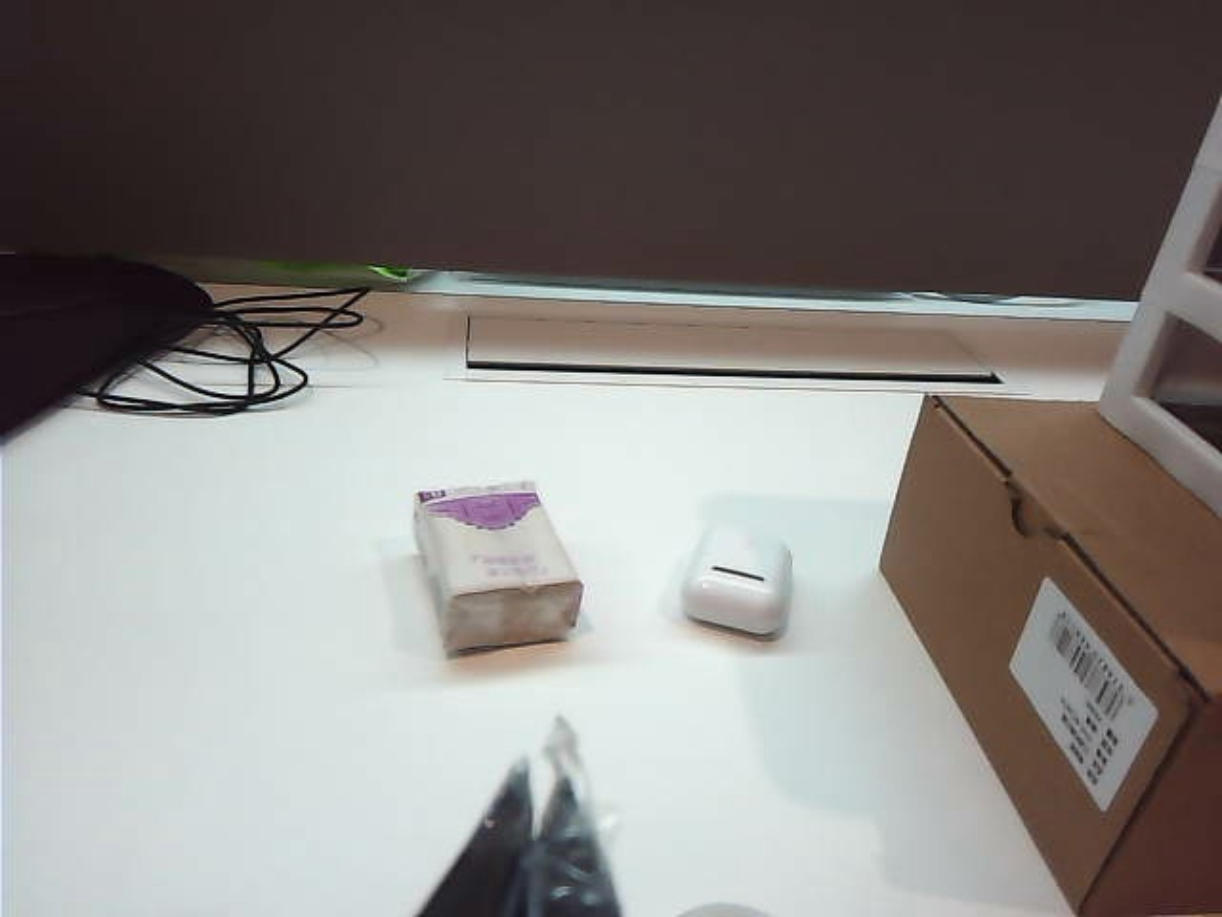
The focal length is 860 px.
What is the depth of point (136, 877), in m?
0.236
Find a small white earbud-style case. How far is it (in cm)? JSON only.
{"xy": [739, 579], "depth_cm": 34.1}
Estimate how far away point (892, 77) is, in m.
0.629
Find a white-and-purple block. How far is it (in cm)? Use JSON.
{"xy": [493, 562], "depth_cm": 32.5}
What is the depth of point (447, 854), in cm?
25.3
